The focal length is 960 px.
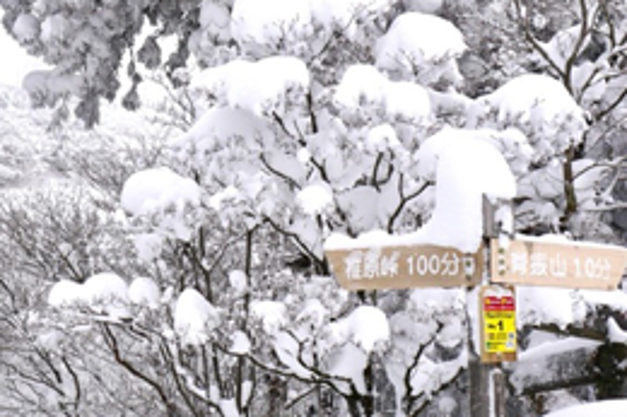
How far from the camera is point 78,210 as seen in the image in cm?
1246

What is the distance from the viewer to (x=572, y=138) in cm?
728

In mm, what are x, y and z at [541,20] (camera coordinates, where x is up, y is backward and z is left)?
(1916, -9947, -2293)

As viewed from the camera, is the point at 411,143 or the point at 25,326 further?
the point at 25,326

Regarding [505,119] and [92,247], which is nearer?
[505,119]

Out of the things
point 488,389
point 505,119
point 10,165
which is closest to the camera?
point 488,389

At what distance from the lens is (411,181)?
7.81 meters

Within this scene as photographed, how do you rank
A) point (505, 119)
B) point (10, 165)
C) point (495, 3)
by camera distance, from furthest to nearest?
point (10, 165) > point (495, 3) > point (505, 119)

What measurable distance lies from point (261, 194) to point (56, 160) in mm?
6130

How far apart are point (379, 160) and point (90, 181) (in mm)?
6141

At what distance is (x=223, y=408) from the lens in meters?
9.23

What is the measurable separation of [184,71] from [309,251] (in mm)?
2684

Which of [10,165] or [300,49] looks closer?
[300,49]

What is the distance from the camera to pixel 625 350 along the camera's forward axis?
7123mm

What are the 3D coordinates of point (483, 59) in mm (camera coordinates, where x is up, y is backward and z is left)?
(1582, -10295, -1774)

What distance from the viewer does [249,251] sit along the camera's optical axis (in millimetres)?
9605

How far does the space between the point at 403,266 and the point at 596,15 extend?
14.3 ft

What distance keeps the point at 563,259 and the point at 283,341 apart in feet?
8.54

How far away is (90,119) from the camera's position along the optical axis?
439 inches

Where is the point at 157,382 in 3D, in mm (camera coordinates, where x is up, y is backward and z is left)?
(-2048, -11443, 1850)

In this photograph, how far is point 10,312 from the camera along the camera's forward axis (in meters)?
11.4

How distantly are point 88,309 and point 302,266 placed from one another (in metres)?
1.85

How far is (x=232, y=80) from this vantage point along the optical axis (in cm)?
699
